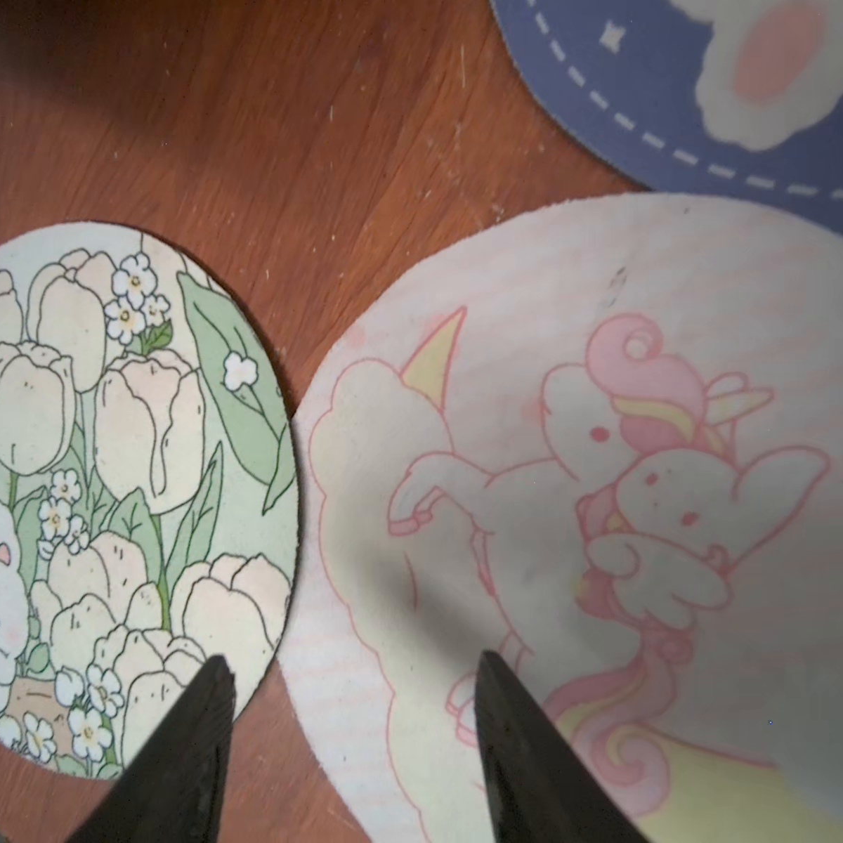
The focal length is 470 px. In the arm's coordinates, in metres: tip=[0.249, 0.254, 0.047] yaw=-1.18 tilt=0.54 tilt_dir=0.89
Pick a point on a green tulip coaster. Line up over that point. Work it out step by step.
Green tulip coaster: at (93, 497)
Spot straight below the gripper: (396, 615)
Offset right in the image ≈ -0.103 m
Offset up in the image ≈ 0.024 m
Image right, in the arm's axes = (cos(yaw), sin(yaw)) = (cos(-1.18), sin(-1.18)) = (0.381, -0.925)
Image up, in the arm's axes = (-sin(yaw), cos(yaw)) = (0.925, 0.381)
Move = offset right × image right + offset up × image up = -0.103 × (0.381, -0.925) + 0.024 × (0.925, 0.381) = (-0.017, 0.104) m
Target = tip + move = (0.249, 0.254) + (-0.017, 0.104) = (0.232, 0.358) m
Length of the move = √((-0.017)² + 0.104²) = 0.105 m
Lined up to begin with (within 0.02 m)? 0.105 ≥ 0.02, so no
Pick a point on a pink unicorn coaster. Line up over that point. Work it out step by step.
Pink unicorn coaster: at (655, 511)
Spot straight below the gripper: (396, 615)
Offset right in the image ≈ 0.062 m
Offset up in the image ≈ 0.030 m
Image right, in the arm's axes = (cos(yaw), sin(yaw)) = (cos(-1.18), sin(-1.18)) = (0.381, -0.925)
Image up, in the arm's axes = (-sin(yaw), cos(yaw)) = (0.925, 0.381)
Move = offset right × image right + offset up × image up = 0.062 × (0.381, -0.925) + 0.030 × (0.925, 0.381) = (0.051, -0.046) m
Target = tip + move = (0.249, 0.254) + (0.051, -0.046) = (0.300, 0.208) m
Length of the move = √(0.051² + (-0.046)²) = 0.069 m
Lined up to begin with (within 0.02 m)? 0.069 ≥ 0.02, so no
